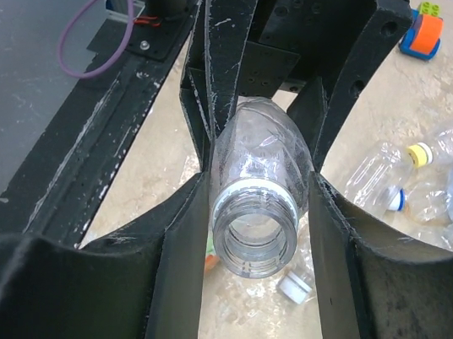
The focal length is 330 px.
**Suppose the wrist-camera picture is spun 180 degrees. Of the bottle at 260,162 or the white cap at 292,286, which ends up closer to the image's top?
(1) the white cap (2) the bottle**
(1)

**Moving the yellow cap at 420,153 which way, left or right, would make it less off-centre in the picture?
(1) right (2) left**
(2)

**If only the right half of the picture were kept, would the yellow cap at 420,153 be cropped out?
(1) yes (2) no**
(2)

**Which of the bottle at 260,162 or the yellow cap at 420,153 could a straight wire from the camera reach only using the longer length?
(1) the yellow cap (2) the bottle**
(1)

